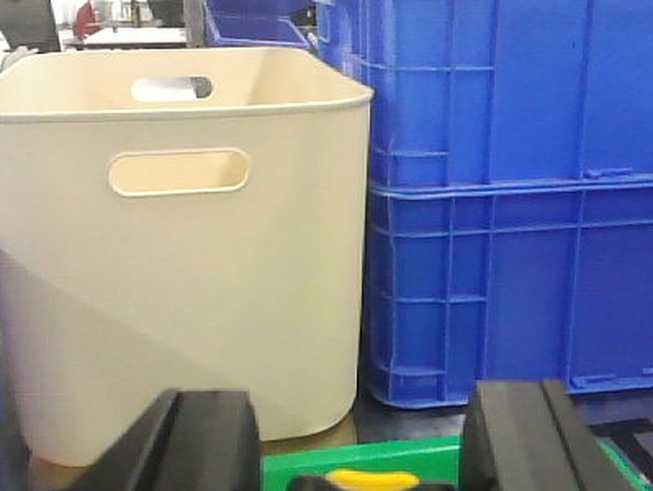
- camera to the green tray at pixel (423, 460) distance pls
In cm, please.
- 47.2 centimetres.
- Which is further off, the point at (401, 445) or the point at (336, 411)?
- The point at (336, 411).
- Please tell me the depth of the point at (365, 436) as seen from the camera. In cm, please.
- 55.1 centimetres.
